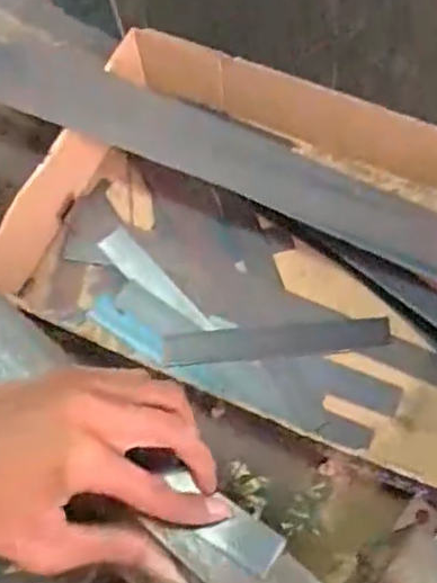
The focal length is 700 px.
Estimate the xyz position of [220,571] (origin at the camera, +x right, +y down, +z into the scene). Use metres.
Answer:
(0.001, 0.141, 0.353)

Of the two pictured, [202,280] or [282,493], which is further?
[202,280]

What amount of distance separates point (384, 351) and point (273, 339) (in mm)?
82

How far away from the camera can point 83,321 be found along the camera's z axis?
521mm

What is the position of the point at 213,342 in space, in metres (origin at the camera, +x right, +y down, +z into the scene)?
(-0.003, 0.037, 0.511)

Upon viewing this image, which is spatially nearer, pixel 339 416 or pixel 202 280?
pixel 339 416

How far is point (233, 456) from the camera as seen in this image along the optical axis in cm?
48.5

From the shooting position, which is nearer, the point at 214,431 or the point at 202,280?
the point at 214,431

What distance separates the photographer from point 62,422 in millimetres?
312

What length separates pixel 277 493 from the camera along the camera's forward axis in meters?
0.48

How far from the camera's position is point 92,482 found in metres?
0.31

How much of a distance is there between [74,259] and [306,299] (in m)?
0.18

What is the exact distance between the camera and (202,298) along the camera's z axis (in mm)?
533

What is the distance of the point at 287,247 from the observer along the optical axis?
53.3 centimetres

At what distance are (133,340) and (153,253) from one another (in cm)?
7.2

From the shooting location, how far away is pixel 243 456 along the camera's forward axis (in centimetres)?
48.5

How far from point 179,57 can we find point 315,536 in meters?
0.36

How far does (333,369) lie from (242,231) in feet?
0.43

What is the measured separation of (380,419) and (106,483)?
23.4 cm

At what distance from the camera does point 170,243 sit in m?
0.55

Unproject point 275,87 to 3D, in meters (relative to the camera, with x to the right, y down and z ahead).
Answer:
(0.043, -0.153, 0.520)
